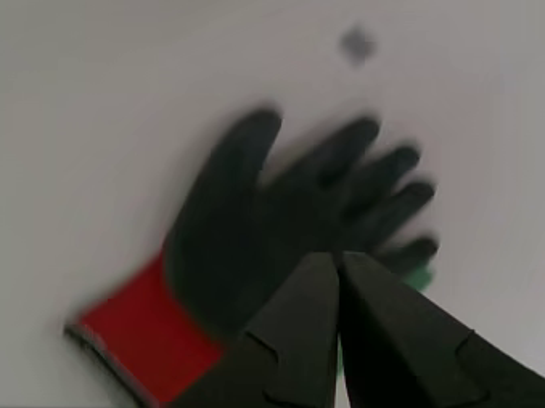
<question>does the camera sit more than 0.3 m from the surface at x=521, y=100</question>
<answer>Yes.</answer>
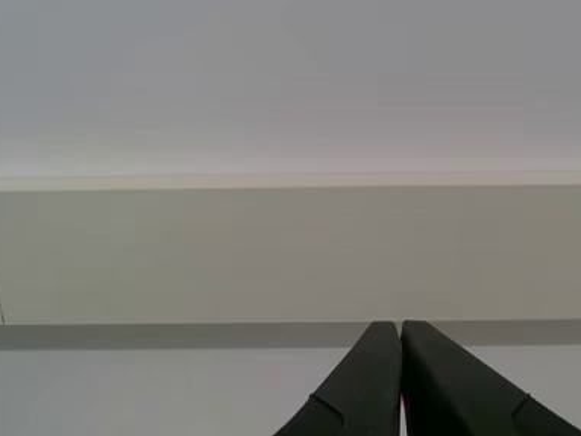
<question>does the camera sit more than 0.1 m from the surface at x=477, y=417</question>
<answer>No.</answer>
